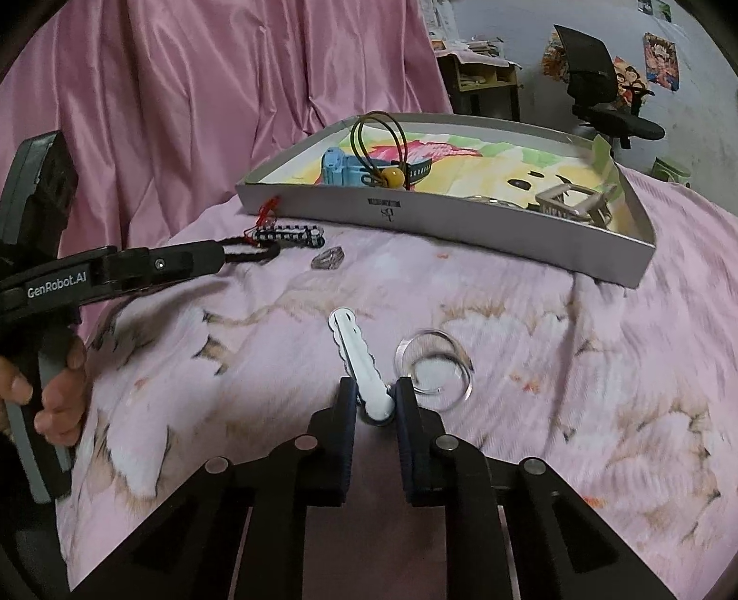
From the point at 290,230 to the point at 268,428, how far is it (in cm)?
14.4

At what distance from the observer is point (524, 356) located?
0.118 metres

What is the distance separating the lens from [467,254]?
17.2 cm

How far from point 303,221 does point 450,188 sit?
0.129m

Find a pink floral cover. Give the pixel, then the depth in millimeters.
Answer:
(536,348), 119 millimeters

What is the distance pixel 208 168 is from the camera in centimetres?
39.7

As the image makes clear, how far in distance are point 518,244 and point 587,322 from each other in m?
0.067

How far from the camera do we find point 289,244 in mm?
206

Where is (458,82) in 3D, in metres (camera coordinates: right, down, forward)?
(0.298, -0.742, 0.752)

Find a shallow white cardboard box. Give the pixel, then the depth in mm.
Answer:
(464,223), 169 mm

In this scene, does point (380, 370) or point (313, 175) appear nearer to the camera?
point (380, 370)

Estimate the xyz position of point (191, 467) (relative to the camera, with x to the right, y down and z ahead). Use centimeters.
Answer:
(-6.9, 6.4, 8.4)

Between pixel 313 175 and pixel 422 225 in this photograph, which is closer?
pixel 422 225

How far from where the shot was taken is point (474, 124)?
323 millimetres

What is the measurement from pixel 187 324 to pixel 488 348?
15.5cm

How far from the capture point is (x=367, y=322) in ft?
0.461

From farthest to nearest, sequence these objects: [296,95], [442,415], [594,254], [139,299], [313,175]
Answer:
[296,95] → [313,175] → [139,299] → [594,254] → [442,415]

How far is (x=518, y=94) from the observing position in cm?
139.2

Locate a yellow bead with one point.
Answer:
[393, 177]

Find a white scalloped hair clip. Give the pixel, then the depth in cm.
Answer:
[357, 355], 12.5 cm

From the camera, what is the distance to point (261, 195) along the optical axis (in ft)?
0.785

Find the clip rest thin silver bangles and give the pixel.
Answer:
[436,367]
